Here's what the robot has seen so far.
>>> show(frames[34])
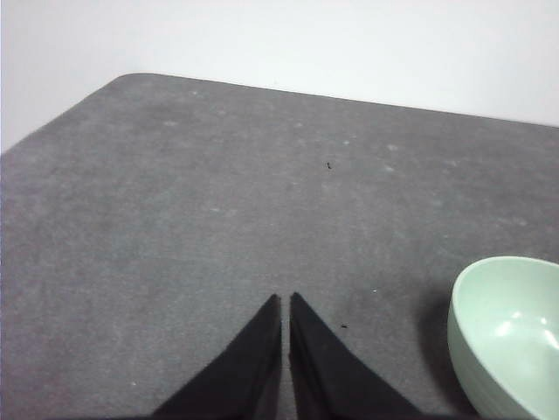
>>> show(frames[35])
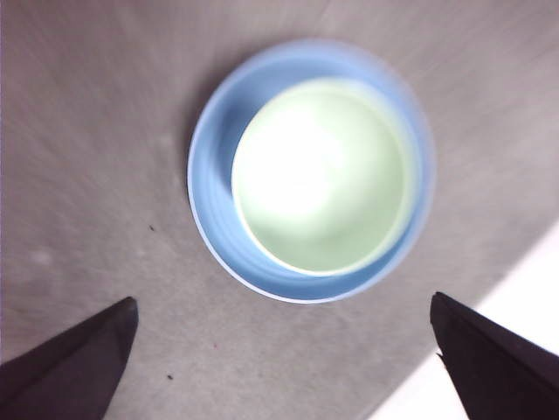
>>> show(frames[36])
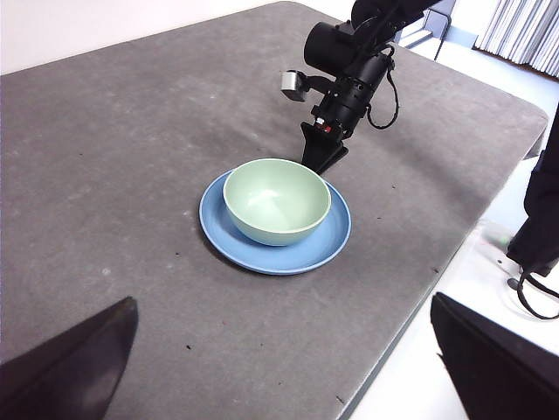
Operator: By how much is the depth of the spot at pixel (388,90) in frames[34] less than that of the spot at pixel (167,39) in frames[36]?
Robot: 19 centimetres
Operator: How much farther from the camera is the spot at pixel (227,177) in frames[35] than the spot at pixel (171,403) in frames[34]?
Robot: 26 centimetres
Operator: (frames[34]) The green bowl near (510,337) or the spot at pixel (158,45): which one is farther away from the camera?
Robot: the spot at pixel (158,45)
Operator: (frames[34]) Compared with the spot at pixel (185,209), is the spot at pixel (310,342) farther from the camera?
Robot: no
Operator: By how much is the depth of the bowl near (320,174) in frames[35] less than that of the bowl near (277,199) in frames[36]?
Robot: 22 centimetres
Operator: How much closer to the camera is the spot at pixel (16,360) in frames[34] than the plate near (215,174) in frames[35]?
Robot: 10 centimetres
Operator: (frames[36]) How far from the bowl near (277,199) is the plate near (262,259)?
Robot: 11 centimetres
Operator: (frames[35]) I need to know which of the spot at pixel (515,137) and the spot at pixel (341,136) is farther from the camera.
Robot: the spot at pixel (515,137)
